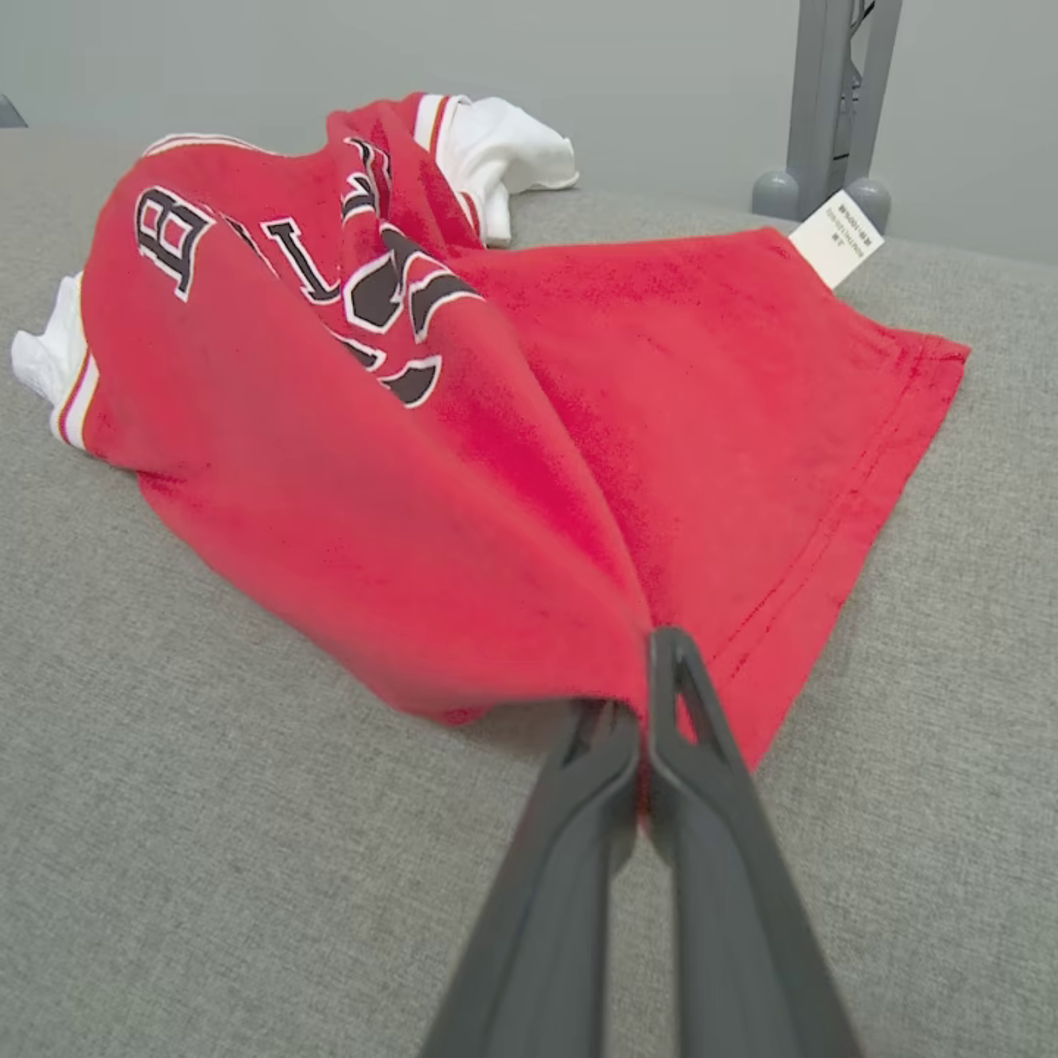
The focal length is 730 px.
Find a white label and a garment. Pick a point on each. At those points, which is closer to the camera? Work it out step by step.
White label: at (833, 237), depth ≈ 26.2 cm
Garment: at (644, 431), depth ≈ 22.2 cm
Depths: 22.2 < 26.2
Closer to the camera: garment
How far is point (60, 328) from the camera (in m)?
0.271
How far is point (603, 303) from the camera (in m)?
0.250
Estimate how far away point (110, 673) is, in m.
0.212
